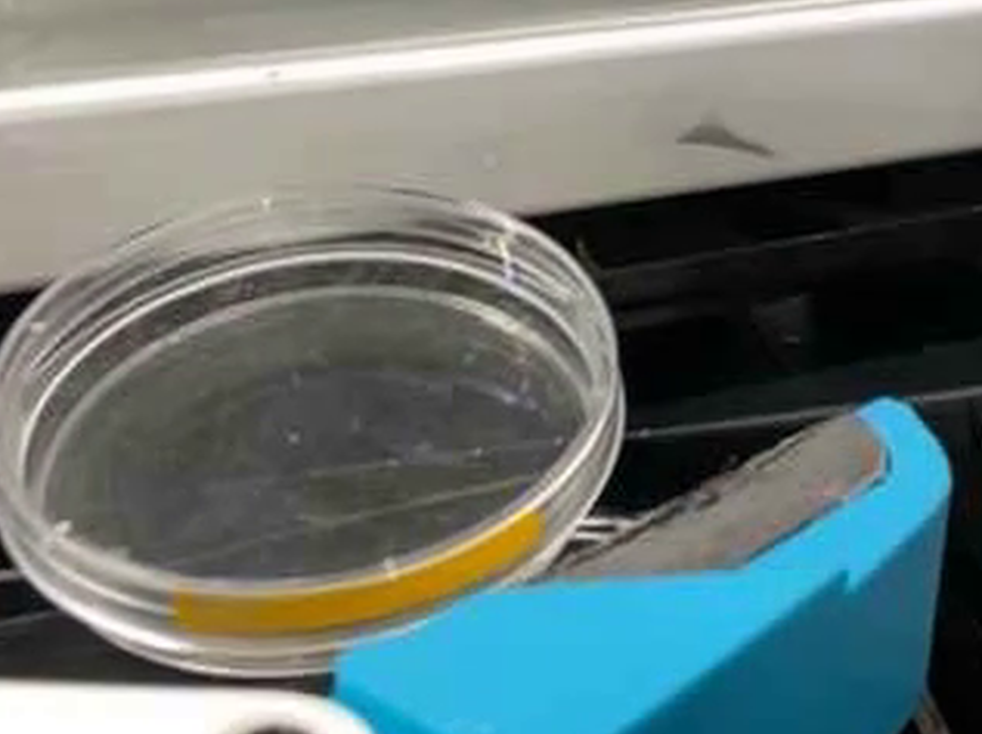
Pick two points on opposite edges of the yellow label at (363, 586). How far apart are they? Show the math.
Actual size: about 4.5 cm
Opposite edges: (187, 628), (533, 546)
Size in pixels = sqrt((533 - 187)^2 + (628 - 546)^2) = 356 px
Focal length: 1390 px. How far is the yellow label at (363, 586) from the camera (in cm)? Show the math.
Depth = focal length * actual size / size in pixels = 1390 * 4.5 / 356 = 17.6 cm
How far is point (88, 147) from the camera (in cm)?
25.1
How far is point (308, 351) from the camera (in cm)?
23.9
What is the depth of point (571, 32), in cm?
28.8
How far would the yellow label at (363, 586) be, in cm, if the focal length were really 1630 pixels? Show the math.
Depth = focal length * actual size / size in pixels = 1630 * 4.5 / 356 = 20.6 cm
